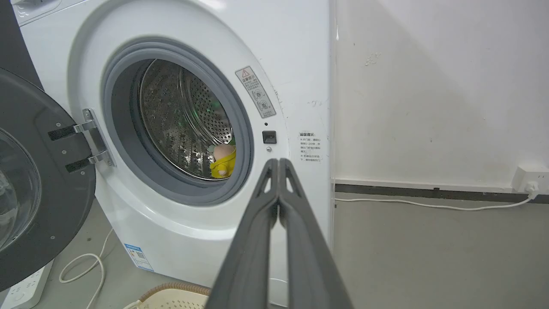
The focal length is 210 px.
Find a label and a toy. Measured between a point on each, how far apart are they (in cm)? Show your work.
Label: pixel (246, 75), depth ≈ 31.3 cm
Toy: pixel (221, 166), depth ≈ 61.3 cm
Difference in the image plane ≈ 19.1 cm
Depth difference = 61.3 - 31.3 = 30.0 cm
Distance = sqrt(difference in the image plane^2 + depth difference^2) = sqrt(19.1^2 + 30.0^2) = 35.6 cm
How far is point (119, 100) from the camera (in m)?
0.438
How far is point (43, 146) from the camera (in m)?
0.394
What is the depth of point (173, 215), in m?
0.519
